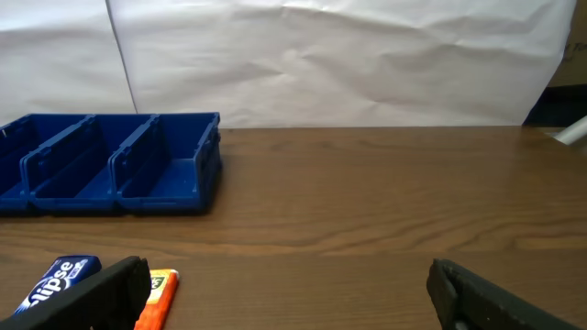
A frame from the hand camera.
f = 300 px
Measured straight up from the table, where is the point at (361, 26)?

Roughly 7.5 in.

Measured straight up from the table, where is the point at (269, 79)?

Roughly 4.0 in.

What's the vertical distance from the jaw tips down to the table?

Roughly 6.6 in.

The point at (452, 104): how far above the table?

Roughly 2.1 in.

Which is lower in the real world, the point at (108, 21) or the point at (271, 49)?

The point at (271, 49).

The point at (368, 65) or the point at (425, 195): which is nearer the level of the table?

The point at (425, 195).

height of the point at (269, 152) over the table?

Roughly 0.0 in.

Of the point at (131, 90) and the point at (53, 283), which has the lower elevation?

The point at (53, 283).

